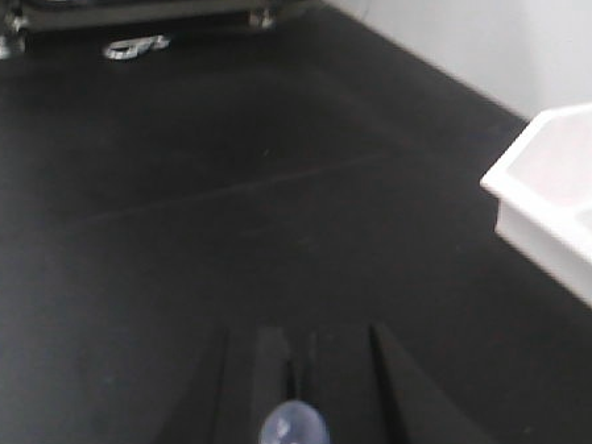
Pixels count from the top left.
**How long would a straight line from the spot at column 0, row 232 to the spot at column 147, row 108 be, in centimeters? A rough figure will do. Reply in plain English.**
Going straight from the spot at column 0, row 232 to the spot at column 147, row 108 covers 26 cm.

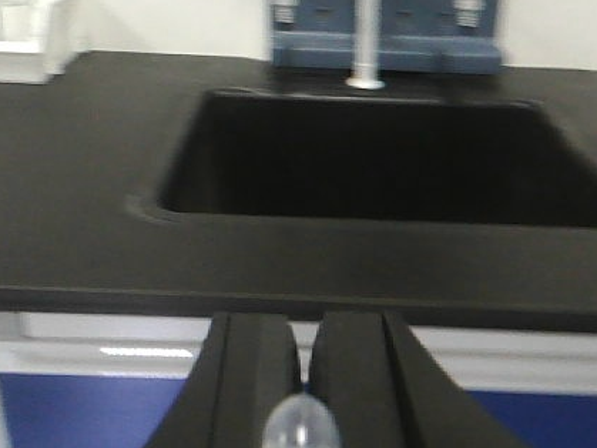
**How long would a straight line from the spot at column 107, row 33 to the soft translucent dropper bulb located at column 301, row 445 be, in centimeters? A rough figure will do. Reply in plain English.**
Going straight from the spot at column 107, row 33 to the soft translucent dropper bulb located at column 301, row 445 covers 124 cm.

